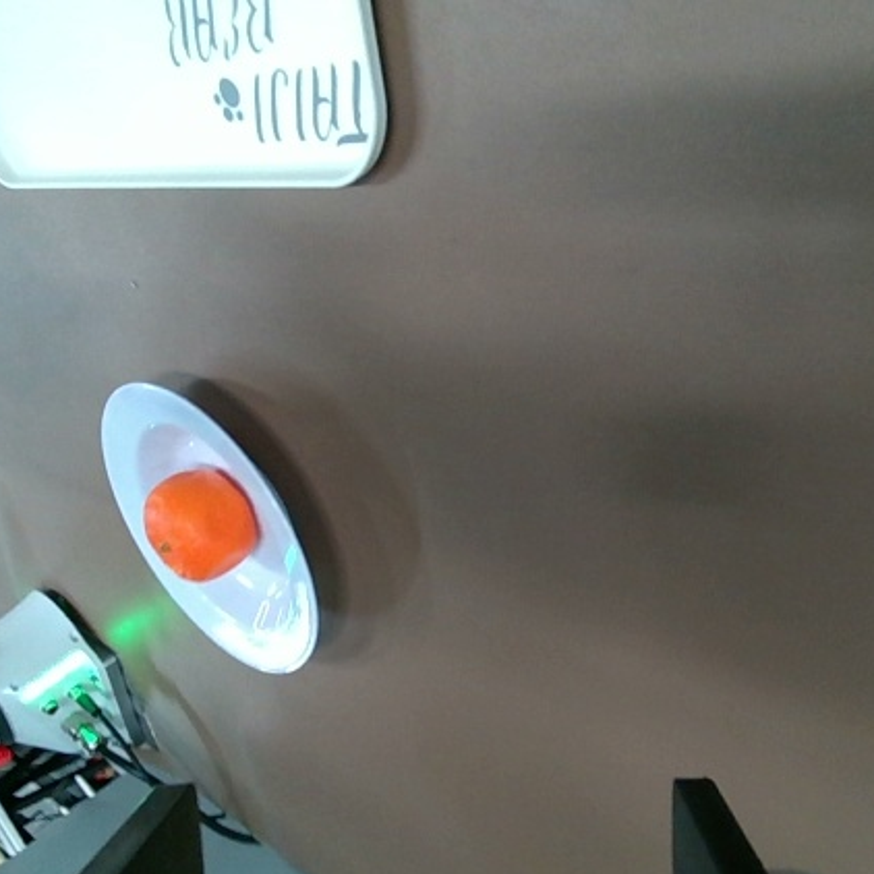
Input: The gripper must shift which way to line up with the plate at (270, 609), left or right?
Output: I'm going with left.
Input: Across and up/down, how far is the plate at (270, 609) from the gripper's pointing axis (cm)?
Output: Move the gripper 13.9cm left and 6.1cm down.
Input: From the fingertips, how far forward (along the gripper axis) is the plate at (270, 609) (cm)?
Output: Around 38.7cm to go.
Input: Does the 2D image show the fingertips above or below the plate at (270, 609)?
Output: The fingertips appear below the plate at (270, 609) in the 2D image.
